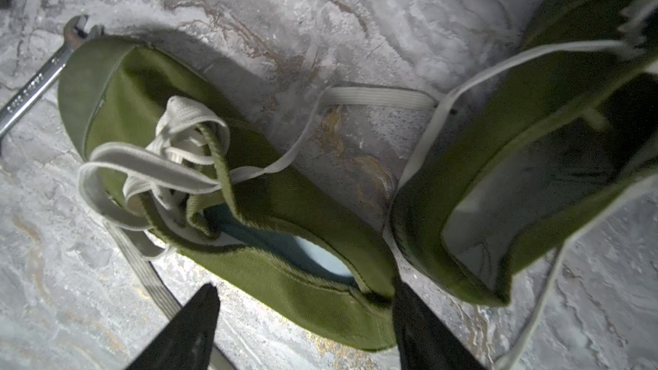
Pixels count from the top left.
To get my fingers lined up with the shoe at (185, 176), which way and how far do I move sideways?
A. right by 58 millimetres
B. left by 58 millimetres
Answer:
B. left by 58 millimetres
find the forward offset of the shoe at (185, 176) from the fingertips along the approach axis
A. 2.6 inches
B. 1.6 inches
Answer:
B. 1.6 inches
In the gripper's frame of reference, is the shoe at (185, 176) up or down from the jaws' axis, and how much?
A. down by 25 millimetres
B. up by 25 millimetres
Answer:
B. up by 25 millimetres
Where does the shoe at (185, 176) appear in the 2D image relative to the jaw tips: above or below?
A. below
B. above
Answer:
B. above
